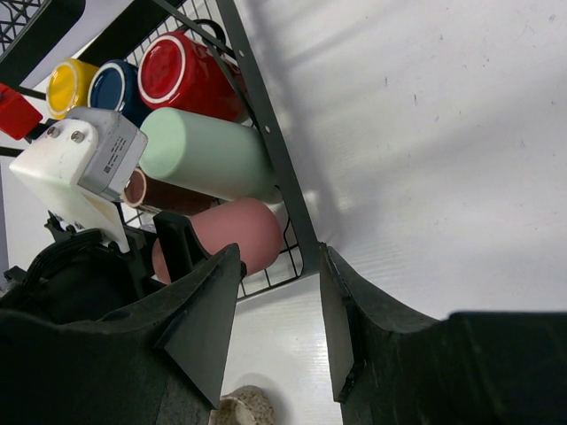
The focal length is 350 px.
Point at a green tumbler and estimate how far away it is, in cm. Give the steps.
Location: (213, 157)
Edges: (199, 191), (217, 119)
Apparent size = sqrt((217 - 199)^2 + (191 - 119)^2) = 74 px
True size ≈ 6.7 cm
Depth = focal length * true size / apparent size = 350 * 6.7 / 74 = 31.7 cm
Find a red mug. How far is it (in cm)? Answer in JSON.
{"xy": [182, 77], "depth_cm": 33.7}
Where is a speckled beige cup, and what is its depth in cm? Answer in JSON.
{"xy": [246, 406], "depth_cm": 37.6}
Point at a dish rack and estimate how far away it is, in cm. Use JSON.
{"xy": [148, 18], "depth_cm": 47.6}
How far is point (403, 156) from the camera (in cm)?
34.4
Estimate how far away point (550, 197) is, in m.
0.28
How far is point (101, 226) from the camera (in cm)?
19.1
